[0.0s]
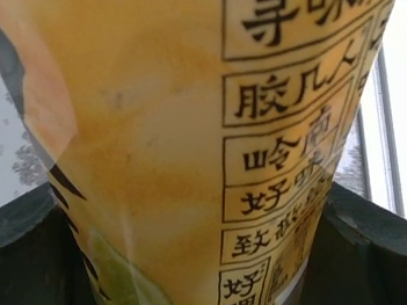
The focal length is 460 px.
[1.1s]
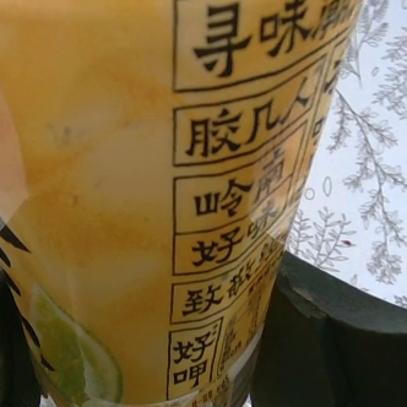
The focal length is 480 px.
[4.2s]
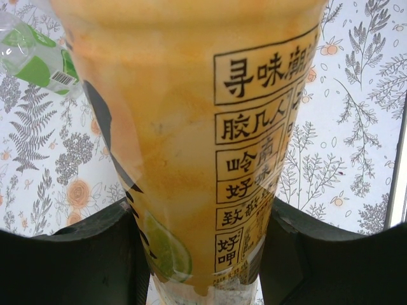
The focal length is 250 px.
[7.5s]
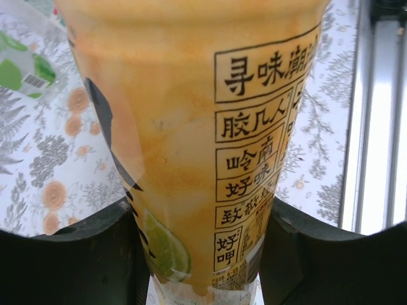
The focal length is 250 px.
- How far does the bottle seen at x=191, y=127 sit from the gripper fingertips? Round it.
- ~4 in.
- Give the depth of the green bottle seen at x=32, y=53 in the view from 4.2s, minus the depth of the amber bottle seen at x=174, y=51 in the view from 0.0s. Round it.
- 10 in.
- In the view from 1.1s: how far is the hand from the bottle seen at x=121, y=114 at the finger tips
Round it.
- ~4 in.
